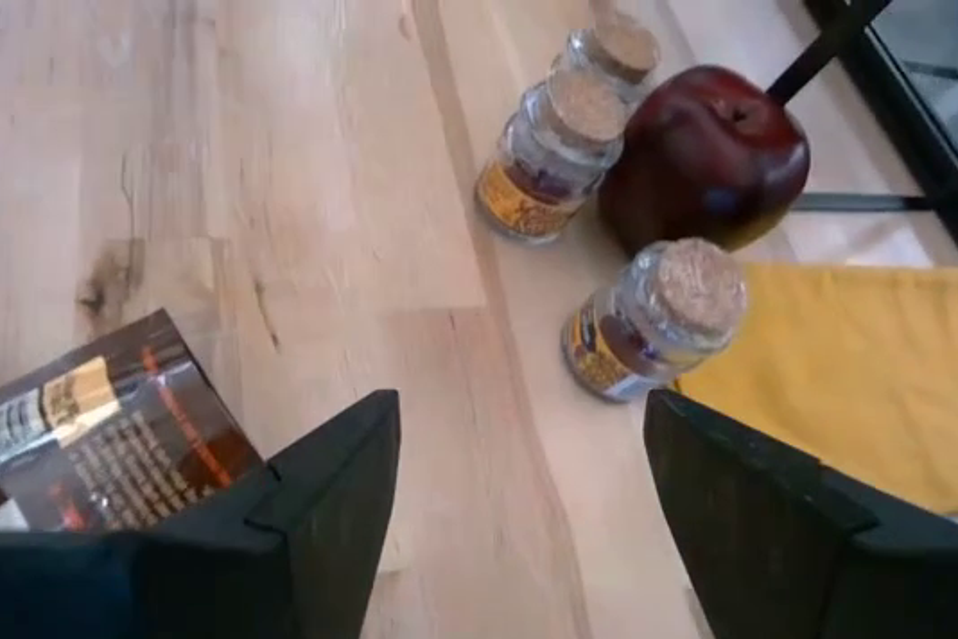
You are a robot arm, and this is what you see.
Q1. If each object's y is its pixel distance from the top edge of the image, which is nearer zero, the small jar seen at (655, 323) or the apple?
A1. the apple

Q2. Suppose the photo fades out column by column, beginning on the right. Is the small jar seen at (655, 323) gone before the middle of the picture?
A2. yes

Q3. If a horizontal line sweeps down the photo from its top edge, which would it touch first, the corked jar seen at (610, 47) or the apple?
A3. the corked jar

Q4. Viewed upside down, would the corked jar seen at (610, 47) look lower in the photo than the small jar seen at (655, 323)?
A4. yes

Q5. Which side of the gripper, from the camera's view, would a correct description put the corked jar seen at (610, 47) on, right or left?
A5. right

